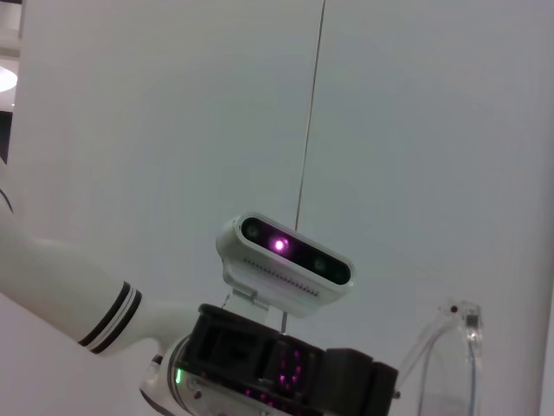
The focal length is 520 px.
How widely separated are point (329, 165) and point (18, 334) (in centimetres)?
42.7

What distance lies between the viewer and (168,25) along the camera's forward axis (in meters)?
0.640

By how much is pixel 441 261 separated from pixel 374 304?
0.095 m

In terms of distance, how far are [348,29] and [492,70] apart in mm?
177

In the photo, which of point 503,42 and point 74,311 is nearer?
point 74,311

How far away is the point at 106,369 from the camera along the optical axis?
639 mm

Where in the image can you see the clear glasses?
[450,358]

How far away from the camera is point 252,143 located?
63.8 centimetres

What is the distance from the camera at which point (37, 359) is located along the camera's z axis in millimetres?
639

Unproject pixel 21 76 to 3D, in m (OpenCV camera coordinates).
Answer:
(-0.317, -0.161, 0.642)

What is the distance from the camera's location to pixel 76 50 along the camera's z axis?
0.643 metres

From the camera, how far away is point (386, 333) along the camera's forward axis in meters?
0.637

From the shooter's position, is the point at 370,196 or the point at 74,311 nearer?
the point at 74,311

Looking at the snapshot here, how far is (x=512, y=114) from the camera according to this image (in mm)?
625

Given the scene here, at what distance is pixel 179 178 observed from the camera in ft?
2.101

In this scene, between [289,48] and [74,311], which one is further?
[289,48]

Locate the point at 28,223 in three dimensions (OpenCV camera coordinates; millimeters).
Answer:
(-307, 17, 640)

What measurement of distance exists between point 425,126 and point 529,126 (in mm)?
120
